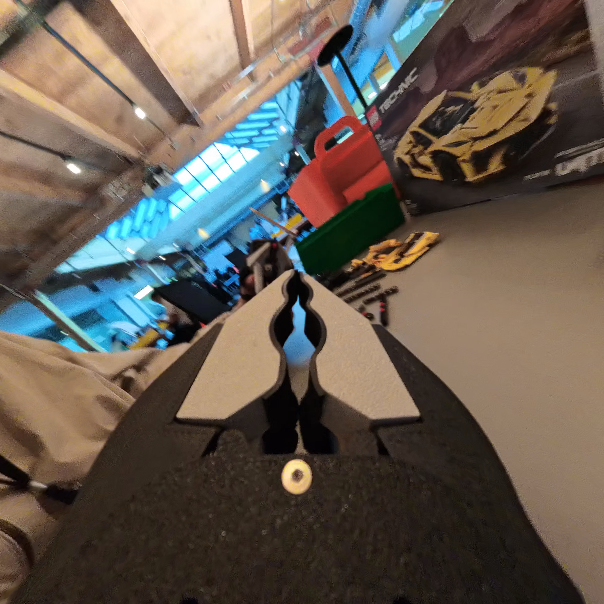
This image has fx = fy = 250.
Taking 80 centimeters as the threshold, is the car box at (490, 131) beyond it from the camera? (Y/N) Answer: N.
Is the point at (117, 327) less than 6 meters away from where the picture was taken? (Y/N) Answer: Y.
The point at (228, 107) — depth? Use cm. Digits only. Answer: 452.9
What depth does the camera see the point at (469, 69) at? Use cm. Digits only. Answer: 34.0
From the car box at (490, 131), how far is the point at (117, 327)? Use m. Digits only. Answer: 4.986
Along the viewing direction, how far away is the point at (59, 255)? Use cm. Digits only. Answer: 461.9
